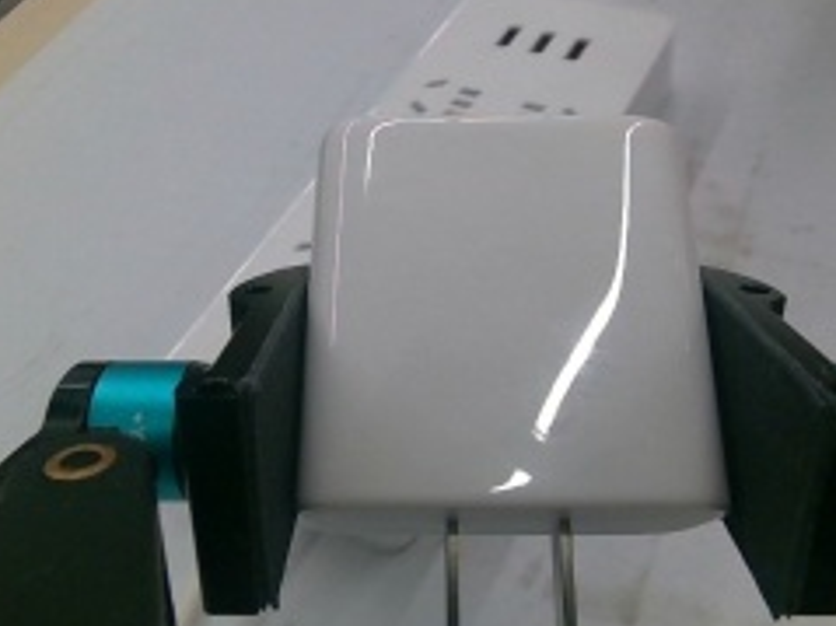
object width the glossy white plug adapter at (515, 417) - 53 mm
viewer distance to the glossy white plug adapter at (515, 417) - 95 mm
